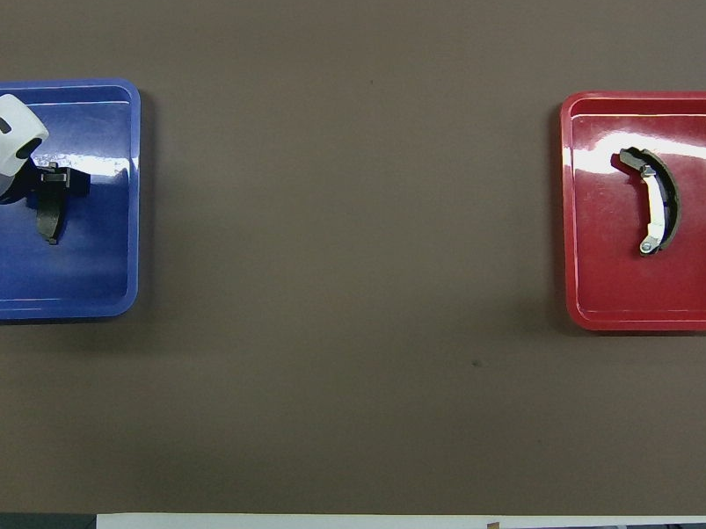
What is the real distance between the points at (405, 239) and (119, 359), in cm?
43.3
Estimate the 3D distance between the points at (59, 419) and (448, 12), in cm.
79.3
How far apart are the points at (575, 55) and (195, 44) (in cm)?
55.9
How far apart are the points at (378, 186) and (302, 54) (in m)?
0.227
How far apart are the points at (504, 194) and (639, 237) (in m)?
0.196
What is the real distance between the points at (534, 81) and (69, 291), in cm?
73.0
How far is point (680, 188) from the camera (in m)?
0.842
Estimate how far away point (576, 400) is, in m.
0.830
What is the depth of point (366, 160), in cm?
87.0
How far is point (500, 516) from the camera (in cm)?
81.3
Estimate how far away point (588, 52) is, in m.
0.886
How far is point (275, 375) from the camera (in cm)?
83.4
